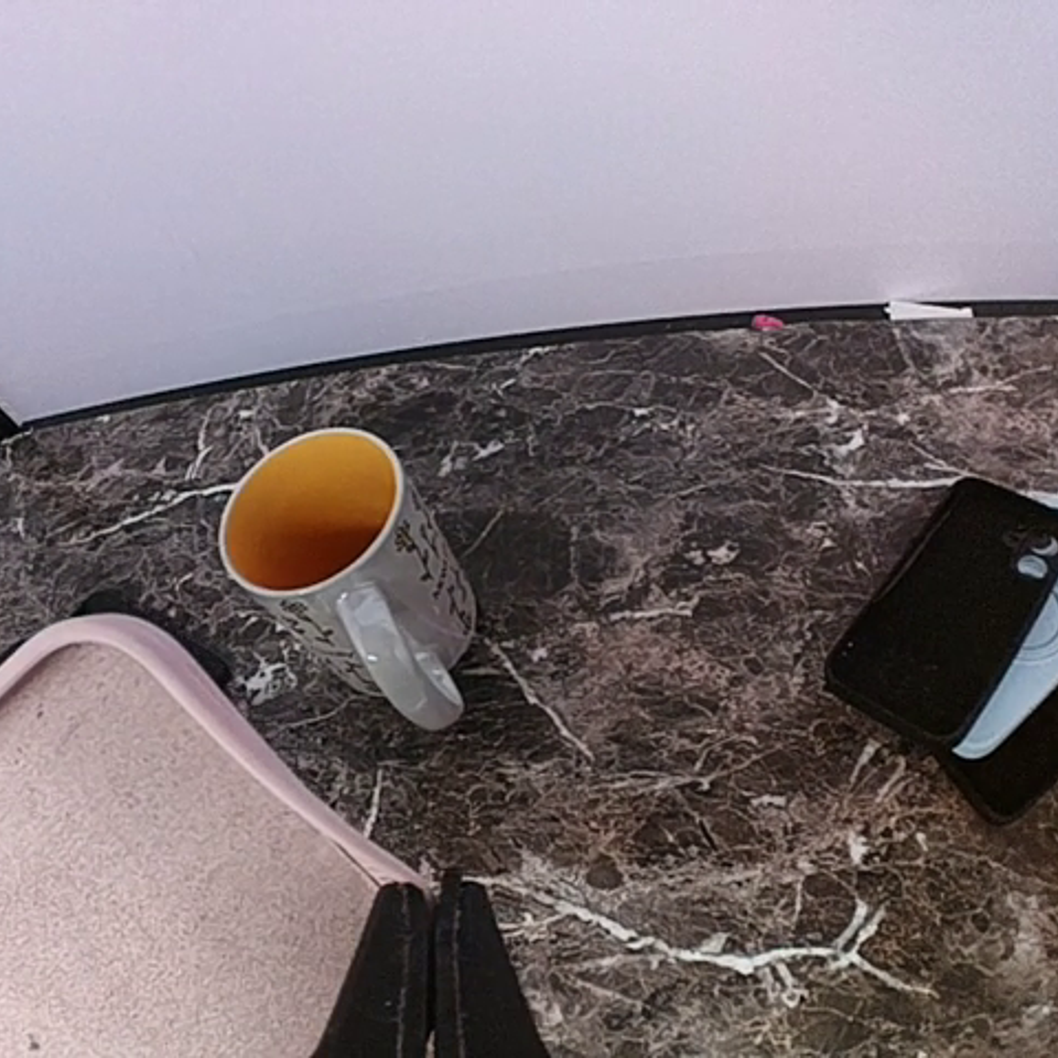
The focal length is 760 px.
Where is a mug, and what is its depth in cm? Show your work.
Pixel: (331, 541)
Endpoints: (256, 463), (462, 652)
Span in pixels = √((462 − 256)² + (652 − 463)²) = 280 px
Physical span ≈ 13.7 cm
Distance = focal length × physical span / span in pixels = 760 × 13.7 / 280 = 37.2 cm
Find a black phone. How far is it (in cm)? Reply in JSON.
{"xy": [935, 640], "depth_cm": 28.7}
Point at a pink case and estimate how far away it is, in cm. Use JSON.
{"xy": [91, 871], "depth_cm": 9.8}
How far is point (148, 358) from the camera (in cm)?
61.1
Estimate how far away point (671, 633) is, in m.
0.361
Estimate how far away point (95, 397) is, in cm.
66.9
